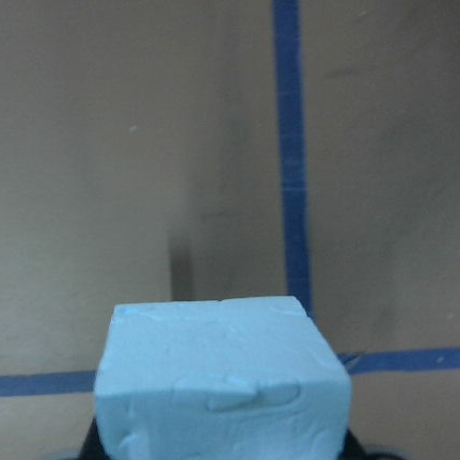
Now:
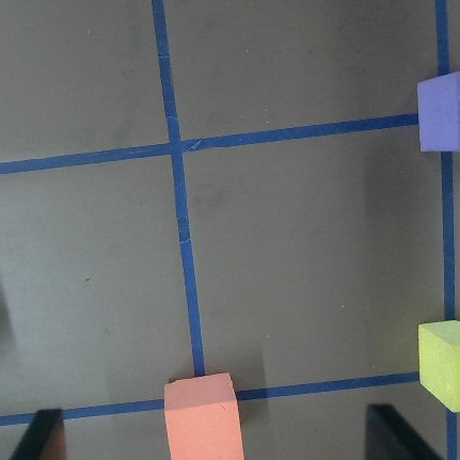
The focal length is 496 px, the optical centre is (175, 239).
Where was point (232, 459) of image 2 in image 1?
out of view
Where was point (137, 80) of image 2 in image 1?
[231, 232]
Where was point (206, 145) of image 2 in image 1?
[364, 368]
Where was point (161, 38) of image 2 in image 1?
[292, 148]
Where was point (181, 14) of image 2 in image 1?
[343, 98]
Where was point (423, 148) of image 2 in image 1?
out of view
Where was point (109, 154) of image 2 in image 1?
hidden
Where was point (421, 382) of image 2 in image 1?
out of view
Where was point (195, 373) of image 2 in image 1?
out of view
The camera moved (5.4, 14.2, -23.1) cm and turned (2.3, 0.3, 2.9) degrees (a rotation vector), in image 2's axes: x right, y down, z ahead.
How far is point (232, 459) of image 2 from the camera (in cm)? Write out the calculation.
In image 1: out of view, so can't triangulate
Depth ≈ 42.1 cm
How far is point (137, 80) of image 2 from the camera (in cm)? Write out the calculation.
In image 1: (231, 232)
Lens distortion: small
Without the rotation = (231, 232) rotated by (-2.3, -0.3, -2.9) degrees = (228, 249)
Disparity in y = 249 - 80 = 169 px
Pixels from centre = 249 - 239 = 10 px
Depth = (focal length · move down - pixels from centre · move ahead) / disparity = (496 · 14.2 - 10 · (-23.1)) / 169 = (7043.2 - (-231)) / 169 = 7274.2 / 169 = 43.0 cm
